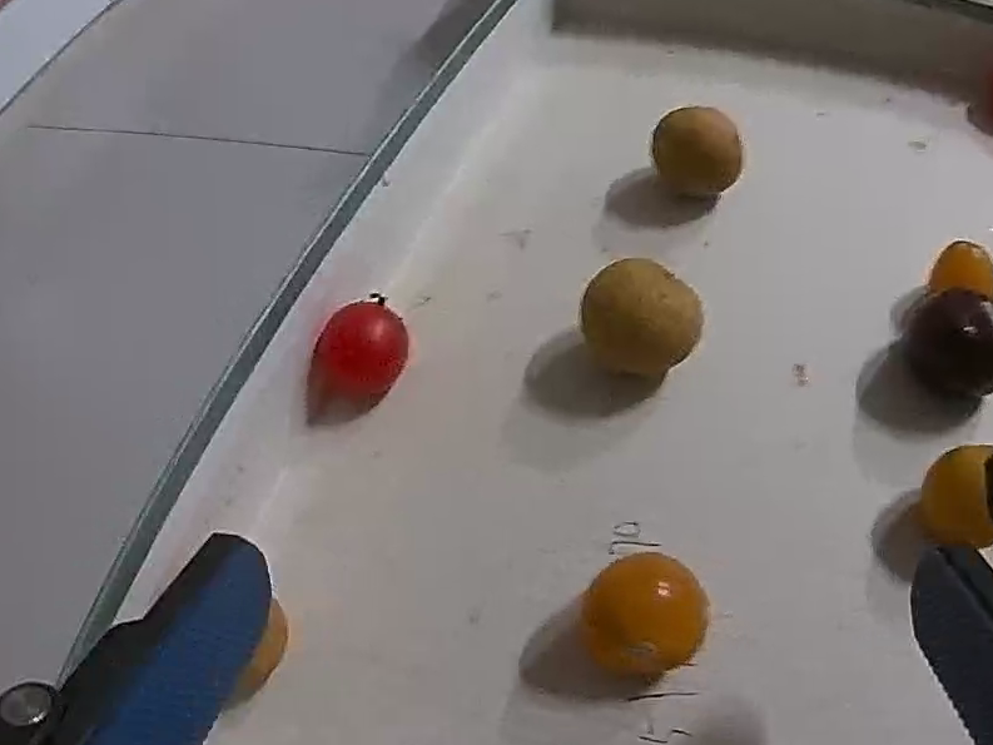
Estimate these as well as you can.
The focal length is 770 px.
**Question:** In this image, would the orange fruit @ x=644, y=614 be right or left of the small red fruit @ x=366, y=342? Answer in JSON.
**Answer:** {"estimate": "right"}

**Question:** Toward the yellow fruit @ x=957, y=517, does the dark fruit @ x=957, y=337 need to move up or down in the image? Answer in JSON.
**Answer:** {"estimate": "down"}

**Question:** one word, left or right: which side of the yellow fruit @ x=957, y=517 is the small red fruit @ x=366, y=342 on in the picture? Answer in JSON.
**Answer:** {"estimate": "left"}

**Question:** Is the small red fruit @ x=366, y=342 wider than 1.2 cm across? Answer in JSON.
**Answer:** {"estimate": true}

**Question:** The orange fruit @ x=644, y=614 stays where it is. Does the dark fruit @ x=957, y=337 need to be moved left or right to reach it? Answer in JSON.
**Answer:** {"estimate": "left"}

